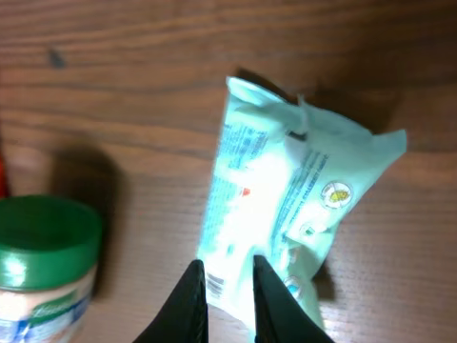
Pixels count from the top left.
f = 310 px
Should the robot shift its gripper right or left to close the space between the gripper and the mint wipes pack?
right
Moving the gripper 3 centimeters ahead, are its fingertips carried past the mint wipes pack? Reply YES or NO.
NO.
